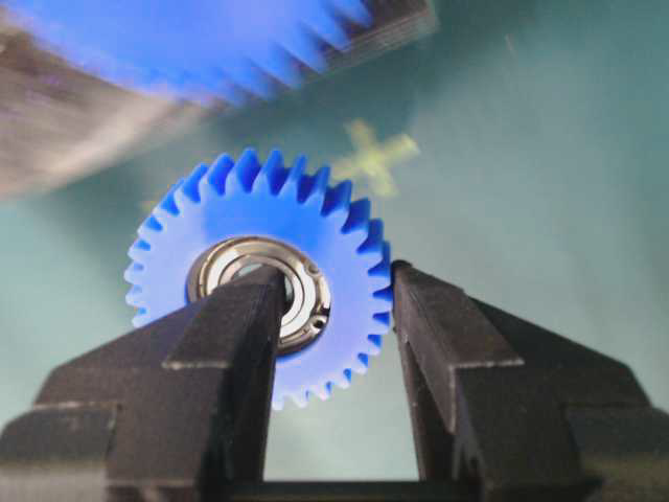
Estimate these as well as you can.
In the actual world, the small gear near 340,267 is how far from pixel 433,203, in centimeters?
8.3 cm.
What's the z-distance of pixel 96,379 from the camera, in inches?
3.4 in.
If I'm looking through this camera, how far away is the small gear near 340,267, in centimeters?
14.8 cm.
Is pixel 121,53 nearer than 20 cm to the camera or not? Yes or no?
Yes.
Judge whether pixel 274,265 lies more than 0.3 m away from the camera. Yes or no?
No.
